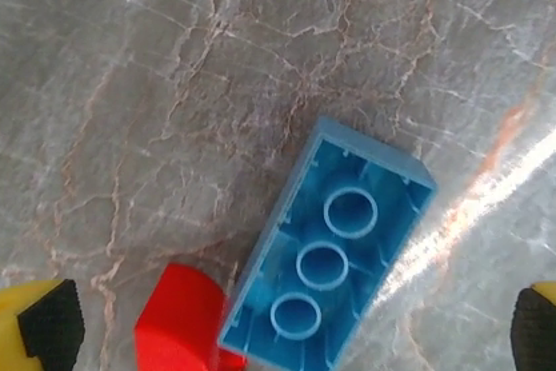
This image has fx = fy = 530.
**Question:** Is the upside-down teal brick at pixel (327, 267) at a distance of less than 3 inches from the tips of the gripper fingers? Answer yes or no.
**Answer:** Yes

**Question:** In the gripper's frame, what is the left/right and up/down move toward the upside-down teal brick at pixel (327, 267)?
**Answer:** Right: 0.3 inches, then down: 0.9 inches

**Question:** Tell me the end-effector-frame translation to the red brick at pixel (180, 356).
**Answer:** Left: 1.1 inches, then down: 1.5 inches, then forward: 0.8 inches

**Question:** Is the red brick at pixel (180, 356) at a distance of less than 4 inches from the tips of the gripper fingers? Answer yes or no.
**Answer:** Yes

